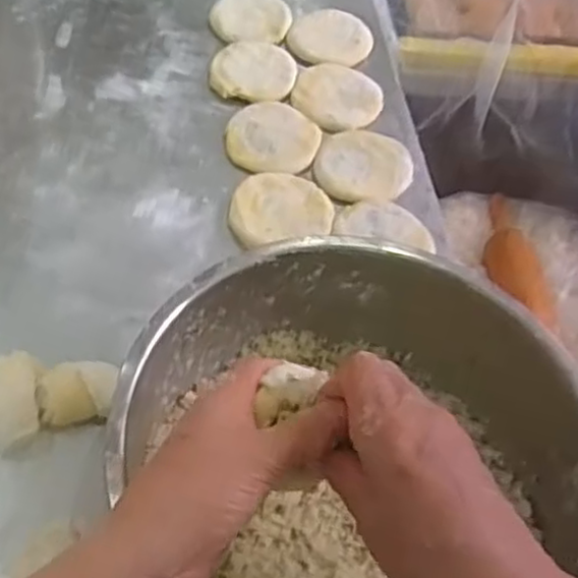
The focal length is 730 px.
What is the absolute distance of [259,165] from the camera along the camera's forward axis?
0.670 metres

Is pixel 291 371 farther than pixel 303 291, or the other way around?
pixel 303 291

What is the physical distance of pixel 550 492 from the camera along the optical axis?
47.4cm

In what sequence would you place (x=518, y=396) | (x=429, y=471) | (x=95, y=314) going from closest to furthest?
(x=429, y=471) → (x=518, y=396) → (x=95, y=314)

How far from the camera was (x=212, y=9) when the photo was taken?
2.574ft

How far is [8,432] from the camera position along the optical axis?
1.553 feet

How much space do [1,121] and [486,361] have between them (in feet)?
1.563

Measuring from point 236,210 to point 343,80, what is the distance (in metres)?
0.198

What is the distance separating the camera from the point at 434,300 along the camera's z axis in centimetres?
51.5

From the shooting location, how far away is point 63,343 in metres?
0.549

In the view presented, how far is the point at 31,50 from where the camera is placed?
2.376 feet

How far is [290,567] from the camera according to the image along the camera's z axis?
1.344 ft

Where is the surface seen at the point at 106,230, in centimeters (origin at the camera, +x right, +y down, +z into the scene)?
(-15.7, -5.0, 61.3)

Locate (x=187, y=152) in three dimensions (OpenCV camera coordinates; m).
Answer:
(-0.095, -0.128, 0.676)

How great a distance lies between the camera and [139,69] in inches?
28.75

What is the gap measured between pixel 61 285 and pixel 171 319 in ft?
0.575

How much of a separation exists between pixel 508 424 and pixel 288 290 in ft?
0.581

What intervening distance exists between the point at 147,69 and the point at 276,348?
356mm

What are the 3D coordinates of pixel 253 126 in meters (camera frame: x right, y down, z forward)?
(-0.034, -0.153, 0.691)

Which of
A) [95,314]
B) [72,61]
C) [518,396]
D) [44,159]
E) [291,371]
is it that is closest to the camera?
[291,371]

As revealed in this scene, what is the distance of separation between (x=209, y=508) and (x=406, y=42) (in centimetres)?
65.5

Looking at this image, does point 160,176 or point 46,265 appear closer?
point 46,265

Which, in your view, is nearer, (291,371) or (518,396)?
(291,371)
